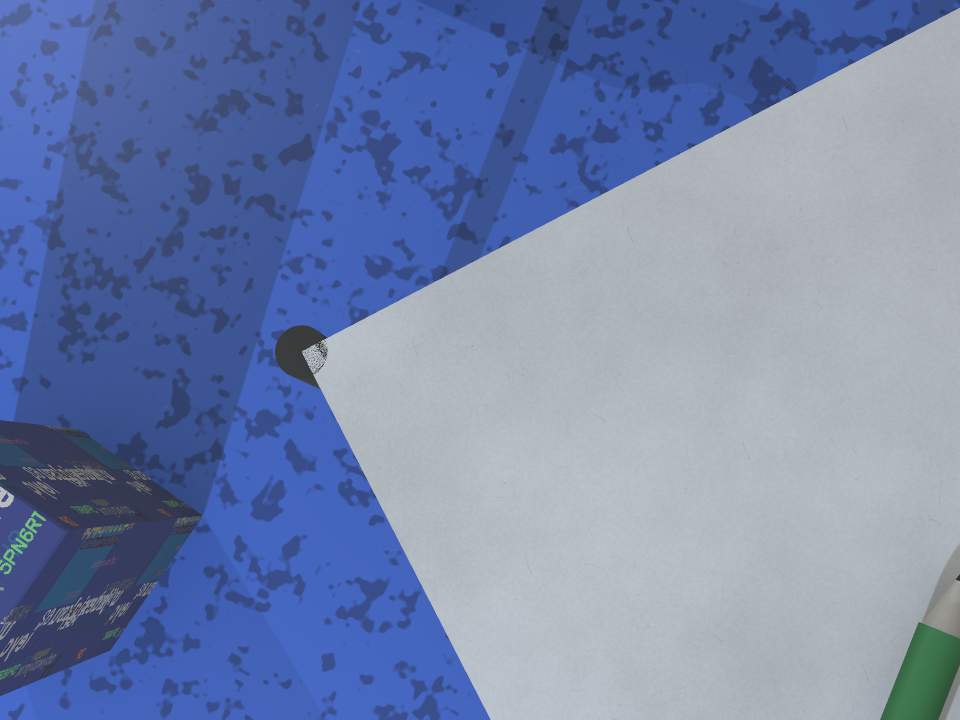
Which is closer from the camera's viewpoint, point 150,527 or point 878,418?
point 878,418

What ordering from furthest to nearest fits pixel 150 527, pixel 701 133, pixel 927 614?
pixel 701 133 → pixel 150 527 → pixel 927 614

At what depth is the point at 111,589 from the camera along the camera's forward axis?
0.593 metres

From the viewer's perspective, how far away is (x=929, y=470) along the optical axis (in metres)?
0.357

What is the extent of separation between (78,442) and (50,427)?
0.049ft

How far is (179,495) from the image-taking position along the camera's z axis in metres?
0.679

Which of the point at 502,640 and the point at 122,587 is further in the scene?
the point at 122,587

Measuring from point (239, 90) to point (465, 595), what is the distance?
0.395 meters

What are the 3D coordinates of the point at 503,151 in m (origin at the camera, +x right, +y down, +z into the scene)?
(0.011, -0.095, 0.688)

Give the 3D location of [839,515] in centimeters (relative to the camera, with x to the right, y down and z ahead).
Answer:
(8.5, 3.7, 35.7)

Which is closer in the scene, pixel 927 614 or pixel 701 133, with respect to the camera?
pixel 927 614

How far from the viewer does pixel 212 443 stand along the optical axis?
0.681 m

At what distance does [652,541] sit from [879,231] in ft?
0.301

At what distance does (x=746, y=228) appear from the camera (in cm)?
36.3

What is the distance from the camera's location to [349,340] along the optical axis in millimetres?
363

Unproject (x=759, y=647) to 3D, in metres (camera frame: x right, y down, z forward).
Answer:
(0.065, 0.067, 0.355)

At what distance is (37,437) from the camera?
59.6cm

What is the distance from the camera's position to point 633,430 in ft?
1.181

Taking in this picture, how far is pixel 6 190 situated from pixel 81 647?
217mm

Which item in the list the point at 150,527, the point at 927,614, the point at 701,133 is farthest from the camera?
the point at 701,133

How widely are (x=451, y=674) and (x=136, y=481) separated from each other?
161 mm

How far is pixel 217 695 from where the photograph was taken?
26.45 inches

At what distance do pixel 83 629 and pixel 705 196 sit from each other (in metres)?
0.341
